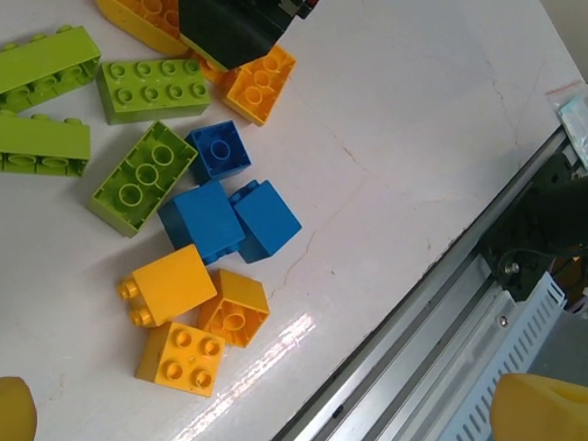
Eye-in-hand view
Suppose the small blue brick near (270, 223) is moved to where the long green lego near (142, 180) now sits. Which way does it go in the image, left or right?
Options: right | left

left

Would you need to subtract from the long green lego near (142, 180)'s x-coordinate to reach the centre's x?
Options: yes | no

no

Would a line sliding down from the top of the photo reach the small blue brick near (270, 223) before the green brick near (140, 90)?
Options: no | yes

no

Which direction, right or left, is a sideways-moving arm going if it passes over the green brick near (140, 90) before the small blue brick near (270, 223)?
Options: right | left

right

